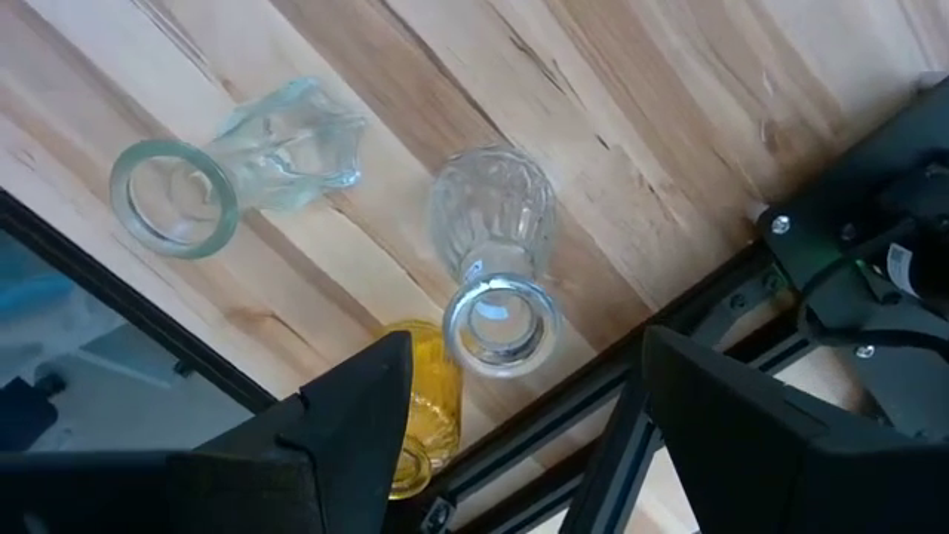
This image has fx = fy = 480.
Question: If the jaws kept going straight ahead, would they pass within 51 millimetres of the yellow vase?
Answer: no

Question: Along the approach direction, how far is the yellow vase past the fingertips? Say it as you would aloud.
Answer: ninety-seven millimetres

